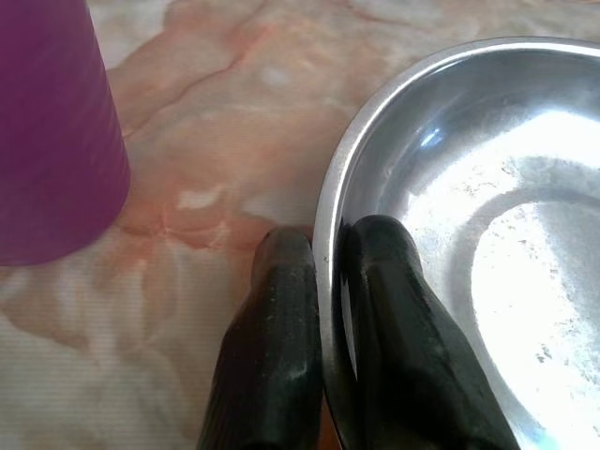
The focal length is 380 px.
What's the camera depth reading for the point at (149, 190)?
A) 2.4 inches
B) 5.0 inches
C) 1.2 inches
Answer: B) 5.0 inches
What is the Euclidean distance between the point at (44, 164) and the point at (444, 127)?
A) 5.0 inches
B) 10.5 inches
C) 15.3 inches
D) 7.2 inches
Answer: A) 5.0 inches
Tell me how far into the scene the point at (44, 164) sits, measured from the camera.
A) 24.7 inches
B) 6.0 inches
C) 12.2 inches
D) 3.0 inches
Answer: D) 3.0 inches
Tell me how far into the scene the point at (260, 219) sits, measured from the camera.
A) 4.9 inches
B) 2.3 inches
Answer: A) 4.9 inches
